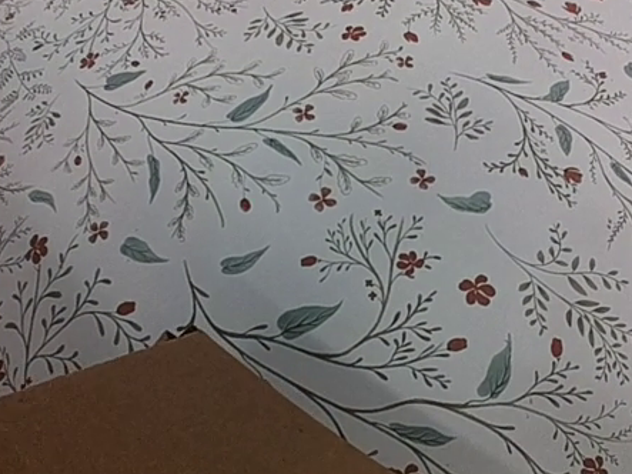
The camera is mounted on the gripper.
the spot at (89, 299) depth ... 9.8 inches
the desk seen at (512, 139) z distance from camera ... 10.3 inches
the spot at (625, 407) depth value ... 7.4 inches
